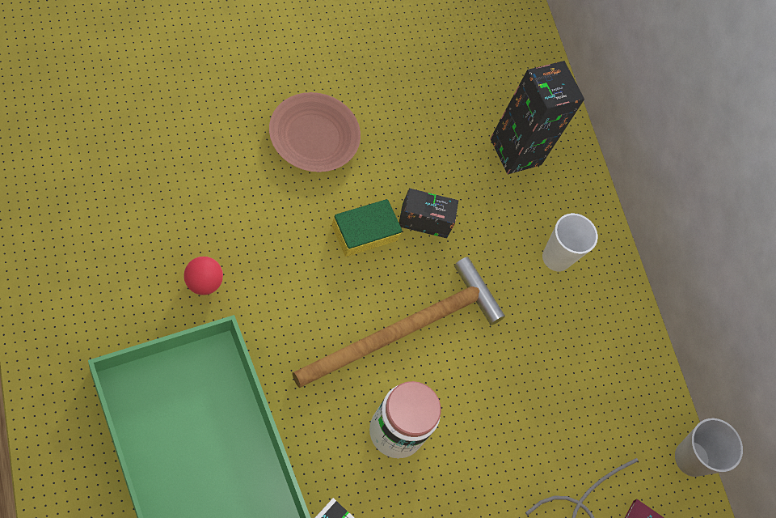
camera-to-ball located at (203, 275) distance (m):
1.51
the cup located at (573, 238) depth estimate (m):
1.68
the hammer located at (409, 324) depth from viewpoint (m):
1.57
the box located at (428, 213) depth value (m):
1.63
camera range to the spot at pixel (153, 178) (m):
1.62
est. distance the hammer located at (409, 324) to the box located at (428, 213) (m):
0.18
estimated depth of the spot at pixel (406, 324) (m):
1.57
